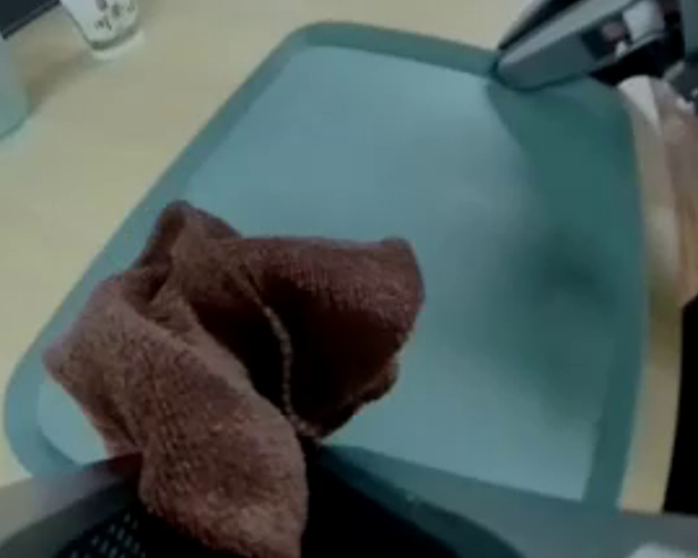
[request] Camera distance of point (434, 182)? Roughly is fine.
[reply] about 21 cm
[request] How far into the scene is point (489, 359), counting from the camera? Roughly is fine.
[reply] about 17 cm
[request] closer to camera: point (426, 115) or point (278, 3)?
[reply] point (426, 115)
[request] Tell me the distance from the viewpoint to point (310, 294). Roughly is fine.
[reply] about 8 cm
[request] If I'm looking through this camera, how far away is point (94, 42)? Roughly is fine.
[reply] about 27 cm
[request] In this picture, how far from the camera is point (520, 172)? Roughly is fine.
[reply] about 22 cm
[request] Estimate, in the real 3D scene, the distance from point (94, 42) to point (520, 172). Roughly is fine.
[reply] about 36 cm
